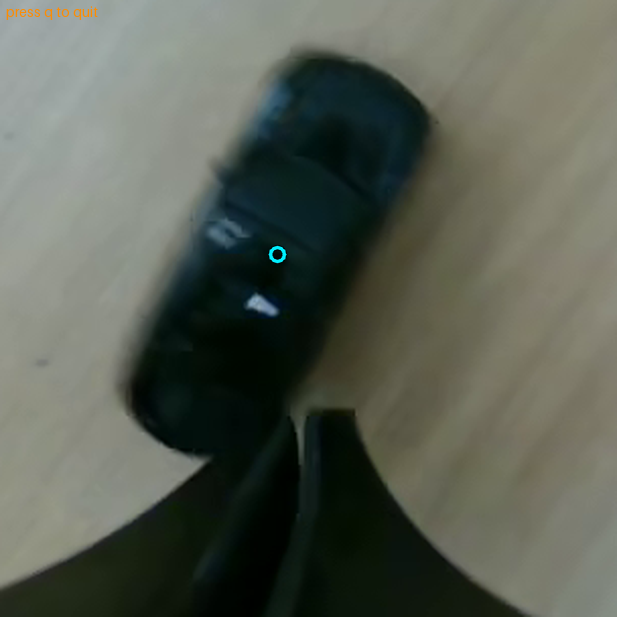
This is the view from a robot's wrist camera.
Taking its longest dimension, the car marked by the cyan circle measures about 7cm.
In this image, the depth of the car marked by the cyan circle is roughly 12cm.
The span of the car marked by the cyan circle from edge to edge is 3cm.
